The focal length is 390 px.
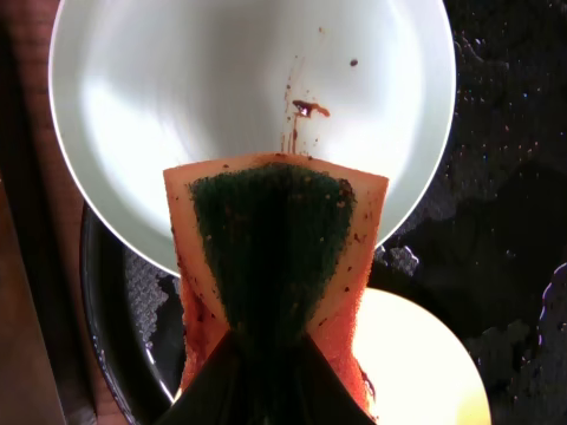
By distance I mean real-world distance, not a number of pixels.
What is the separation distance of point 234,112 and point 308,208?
4.83 inches

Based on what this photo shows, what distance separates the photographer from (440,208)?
0.226m

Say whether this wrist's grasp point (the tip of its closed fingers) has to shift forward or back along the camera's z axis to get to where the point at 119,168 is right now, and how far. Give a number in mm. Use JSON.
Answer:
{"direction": "forward", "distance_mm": 87}

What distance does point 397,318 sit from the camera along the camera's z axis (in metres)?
0.222

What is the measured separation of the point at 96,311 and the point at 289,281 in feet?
0.536

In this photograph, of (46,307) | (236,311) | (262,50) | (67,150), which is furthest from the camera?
(46,307)

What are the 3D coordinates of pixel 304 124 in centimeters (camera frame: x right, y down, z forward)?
(1.0, -4.5, 19.8)

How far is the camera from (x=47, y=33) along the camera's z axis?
0.623 feet

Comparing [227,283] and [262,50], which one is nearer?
[227,283]

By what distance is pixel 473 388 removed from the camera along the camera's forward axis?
237 mm

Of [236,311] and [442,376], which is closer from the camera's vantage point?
[236,311]

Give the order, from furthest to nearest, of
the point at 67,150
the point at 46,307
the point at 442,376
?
the point at 442,376
the point at 46,307
the point at 67,150

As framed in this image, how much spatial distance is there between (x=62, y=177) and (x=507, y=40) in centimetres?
25.5

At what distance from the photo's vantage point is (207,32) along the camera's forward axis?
178 millimetres

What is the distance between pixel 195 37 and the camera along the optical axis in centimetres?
17.8

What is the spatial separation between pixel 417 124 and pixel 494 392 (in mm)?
180

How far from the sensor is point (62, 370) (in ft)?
0.705

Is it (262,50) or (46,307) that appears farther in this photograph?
(46,307)

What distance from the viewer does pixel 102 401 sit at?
223 mm

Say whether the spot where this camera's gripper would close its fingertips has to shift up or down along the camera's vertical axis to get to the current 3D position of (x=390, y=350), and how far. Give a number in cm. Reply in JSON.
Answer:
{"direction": "down", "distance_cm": 4.7}

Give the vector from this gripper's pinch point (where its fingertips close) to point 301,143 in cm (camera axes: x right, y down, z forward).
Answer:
(1.5, -7.0, 10.5)

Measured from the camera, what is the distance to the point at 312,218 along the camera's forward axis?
0.082 m

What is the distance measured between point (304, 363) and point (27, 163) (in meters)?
0.195

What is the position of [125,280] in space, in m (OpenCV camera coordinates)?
(-0.089, 0.038, 0.211)

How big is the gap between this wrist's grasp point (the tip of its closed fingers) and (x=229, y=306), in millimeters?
23

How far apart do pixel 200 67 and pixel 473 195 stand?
0.550 feet

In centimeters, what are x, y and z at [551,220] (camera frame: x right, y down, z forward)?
(16.0, 0.5, 23.4)
